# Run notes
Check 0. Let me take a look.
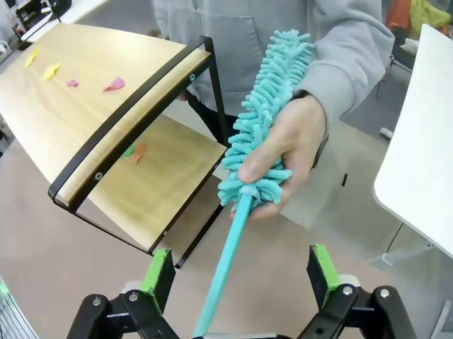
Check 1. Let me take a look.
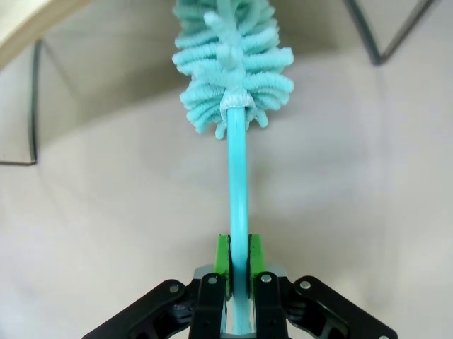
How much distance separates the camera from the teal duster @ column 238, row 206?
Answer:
About 13.0 centimetres.
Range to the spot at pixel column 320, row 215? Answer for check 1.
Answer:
About 20.1 centimetres.
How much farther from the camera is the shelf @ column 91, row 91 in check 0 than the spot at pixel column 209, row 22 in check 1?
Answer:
11.3 centimetres.
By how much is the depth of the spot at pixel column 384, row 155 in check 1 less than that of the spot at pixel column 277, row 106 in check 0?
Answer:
7.0 centimetres.
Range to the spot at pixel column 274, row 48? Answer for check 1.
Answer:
About 13.7 centimetres.
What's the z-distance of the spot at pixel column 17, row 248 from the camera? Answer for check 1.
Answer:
About 28.2 centimetres.
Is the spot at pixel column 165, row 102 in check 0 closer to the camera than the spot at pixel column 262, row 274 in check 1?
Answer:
No.
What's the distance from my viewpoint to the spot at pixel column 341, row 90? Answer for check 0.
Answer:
About 26.0 centimetres.
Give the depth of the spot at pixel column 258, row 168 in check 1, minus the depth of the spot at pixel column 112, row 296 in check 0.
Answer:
-24.7 centimetres.
